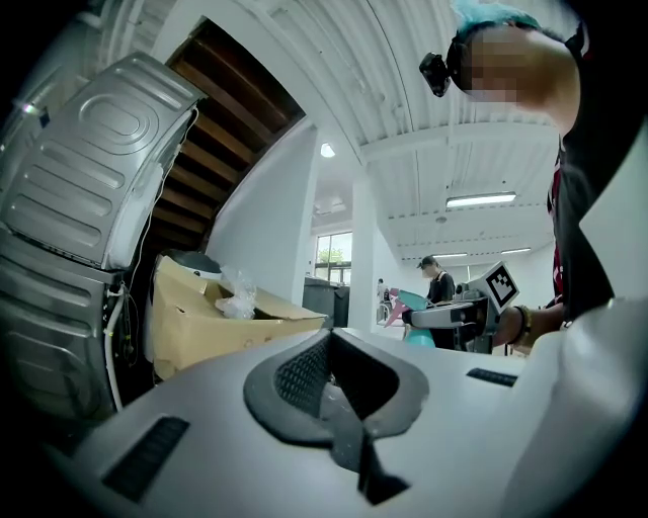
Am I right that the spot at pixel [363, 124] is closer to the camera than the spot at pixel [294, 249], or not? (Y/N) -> N
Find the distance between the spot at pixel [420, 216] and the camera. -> 2.94m or so.
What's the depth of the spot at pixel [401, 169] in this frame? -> Roughly 1.88m.
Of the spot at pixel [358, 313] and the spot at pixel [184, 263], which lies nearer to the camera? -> The nearer one is the spot at pixel [184, 263].
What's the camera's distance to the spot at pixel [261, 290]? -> Around 0.89m.
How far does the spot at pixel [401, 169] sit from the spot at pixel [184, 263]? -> Looks like 2.67m.
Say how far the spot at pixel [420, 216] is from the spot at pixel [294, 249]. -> Somewhere around 3.15m.
